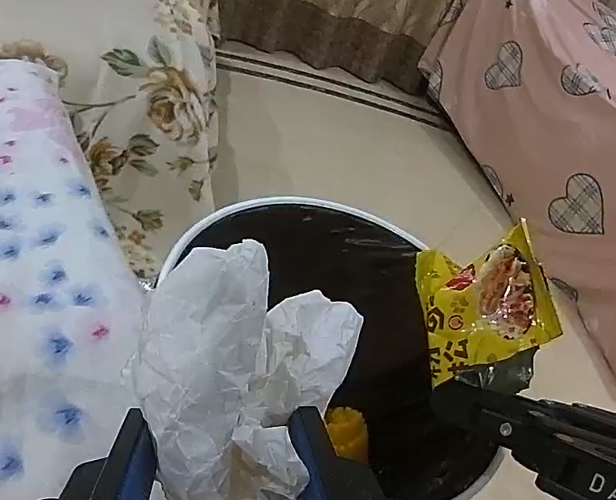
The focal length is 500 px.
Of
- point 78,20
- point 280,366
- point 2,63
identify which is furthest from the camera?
point 78,20

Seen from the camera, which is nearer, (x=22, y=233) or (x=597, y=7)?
(x=22, y=233)

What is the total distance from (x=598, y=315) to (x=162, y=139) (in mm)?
1273

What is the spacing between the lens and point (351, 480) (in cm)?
8.7

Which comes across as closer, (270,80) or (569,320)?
(569,320)

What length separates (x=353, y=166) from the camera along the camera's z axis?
1433mm

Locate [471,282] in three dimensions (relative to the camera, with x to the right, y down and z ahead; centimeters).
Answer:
(6.0, 1.1, 17.3)

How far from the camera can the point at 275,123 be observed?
146.0 centimetres

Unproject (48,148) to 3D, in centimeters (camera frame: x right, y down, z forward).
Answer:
(-13.3, -5.6, 23.0)

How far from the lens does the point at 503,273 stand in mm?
167

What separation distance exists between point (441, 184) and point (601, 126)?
0.58 m

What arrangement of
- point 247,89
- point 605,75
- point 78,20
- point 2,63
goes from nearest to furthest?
point 2,63
point 78,20
point 605,75
point 247,89

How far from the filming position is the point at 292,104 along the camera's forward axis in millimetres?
1609

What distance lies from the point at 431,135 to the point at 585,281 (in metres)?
0.85

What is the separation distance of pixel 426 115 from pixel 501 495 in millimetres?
1597

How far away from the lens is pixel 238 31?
1792mm

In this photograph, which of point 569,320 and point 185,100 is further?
point 569,320

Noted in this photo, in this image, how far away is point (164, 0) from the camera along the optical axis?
0.71 meters

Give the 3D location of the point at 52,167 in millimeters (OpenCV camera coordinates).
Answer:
(-125, -44, 221)

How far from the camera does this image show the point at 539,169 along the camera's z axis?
1.44 meters

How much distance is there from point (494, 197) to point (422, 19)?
2.586ft

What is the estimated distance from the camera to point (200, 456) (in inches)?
4.01

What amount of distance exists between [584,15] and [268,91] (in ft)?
3.94
